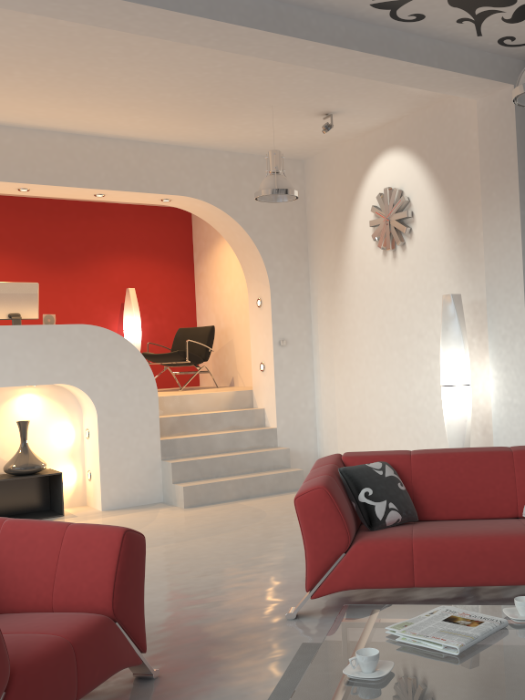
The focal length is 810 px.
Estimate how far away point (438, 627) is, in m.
2.961
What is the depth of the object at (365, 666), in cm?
264.0
